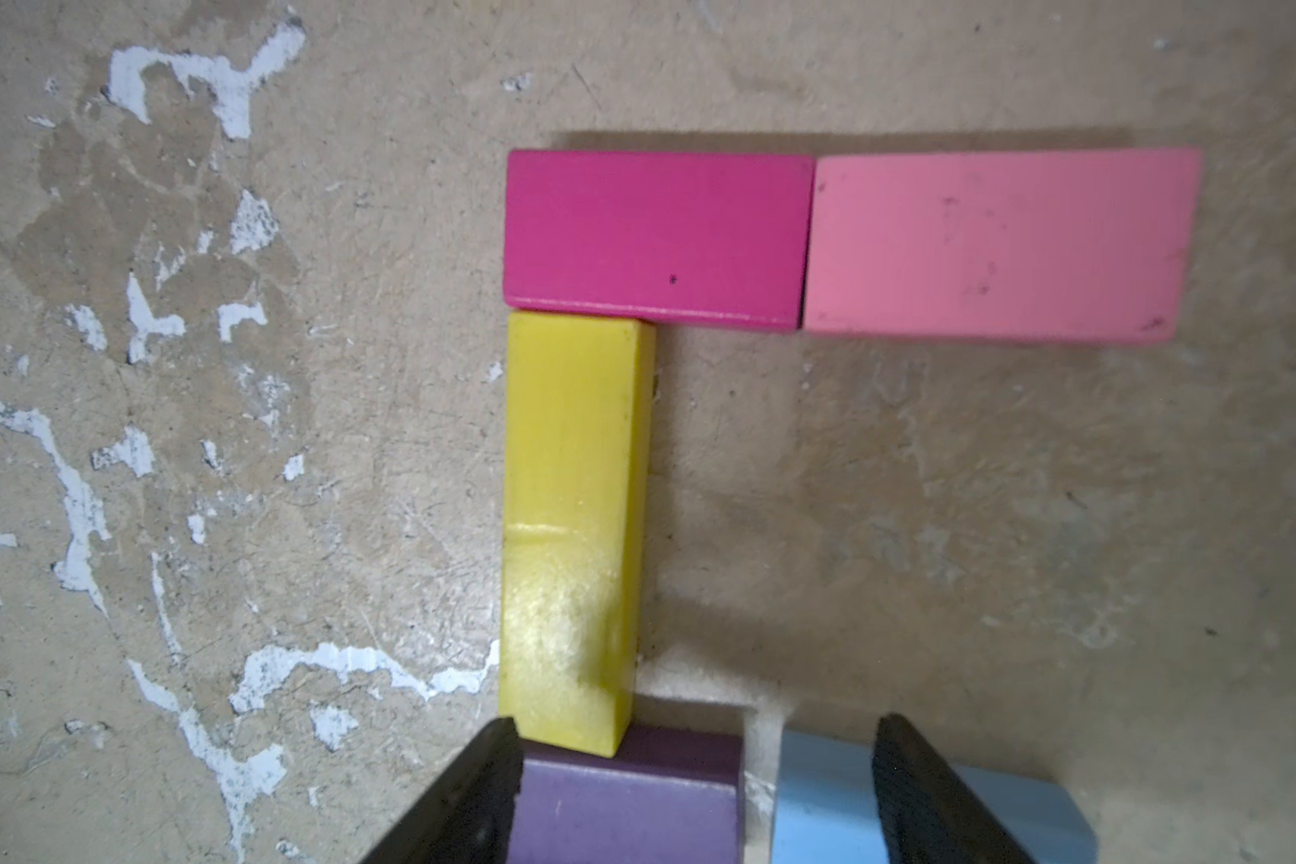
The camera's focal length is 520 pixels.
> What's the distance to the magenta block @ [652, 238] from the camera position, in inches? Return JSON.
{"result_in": 3.9}
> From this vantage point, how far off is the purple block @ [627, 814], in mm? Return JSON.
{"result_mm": 114}
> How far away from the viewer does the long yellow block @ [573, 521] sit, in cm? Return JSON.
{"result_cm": 10.9}
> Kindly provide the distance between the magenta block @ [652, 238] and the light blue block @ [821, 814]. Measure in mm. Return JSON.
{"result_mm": 114}
